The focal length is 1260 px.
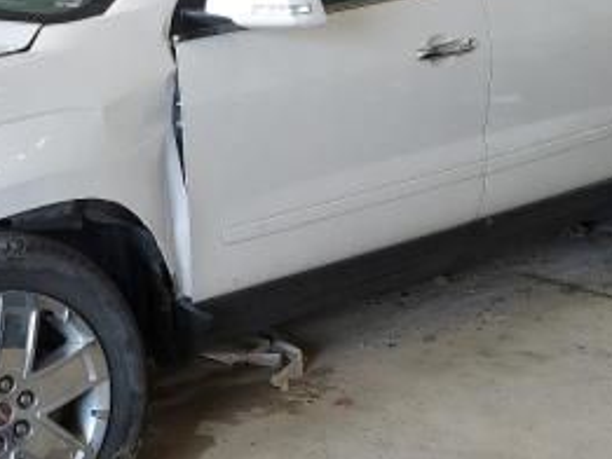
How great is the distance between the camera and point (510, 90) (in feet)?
12.6

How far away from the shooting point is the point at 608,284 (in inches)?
197

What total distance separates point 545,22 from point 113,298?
5.59 feet

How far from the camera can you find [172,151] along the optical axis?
303cm

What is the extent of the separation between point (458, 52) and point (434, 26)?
0.37 feet

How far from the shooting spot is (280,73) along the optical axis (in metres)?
3.18

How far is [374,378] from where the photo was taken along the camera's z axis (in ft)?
13.3

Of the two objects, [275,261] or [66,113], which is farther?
[275,261]

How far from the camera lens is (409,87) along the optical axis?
3515mm

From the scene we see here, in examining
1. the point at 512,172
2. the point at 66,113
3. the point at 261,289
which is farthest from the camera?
the point at 512,172

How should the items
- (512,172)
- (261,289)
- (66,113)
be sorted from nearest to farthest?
(66,113)
(261,289)
(512,172)

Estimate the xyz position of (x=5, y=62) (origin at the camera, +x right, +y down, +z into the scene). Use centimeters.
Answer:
(-68, -38, 278)

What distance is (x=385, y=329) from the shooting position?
14.7 feet

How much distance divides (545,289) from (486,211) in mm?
1086

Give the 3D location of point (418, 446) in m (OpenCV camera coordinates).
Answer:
(0.31, 0.60, 3.62)

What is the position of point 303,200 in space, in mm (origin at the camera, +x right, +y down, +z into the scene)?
(-8, -78, 3354)

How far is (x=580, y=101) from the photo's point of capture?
4.14 m

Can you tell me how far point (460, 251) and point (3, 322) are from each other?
1612 millimetres

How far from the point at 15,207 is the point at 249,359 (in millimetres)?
1468

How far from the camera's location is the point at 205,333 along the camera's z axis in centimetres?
324

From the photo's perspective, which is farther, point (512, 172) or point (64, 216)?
point (512, 172)

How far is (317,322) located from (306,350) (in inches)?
10.7

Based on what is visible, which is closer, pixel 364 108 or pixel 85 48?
pixel 85 48
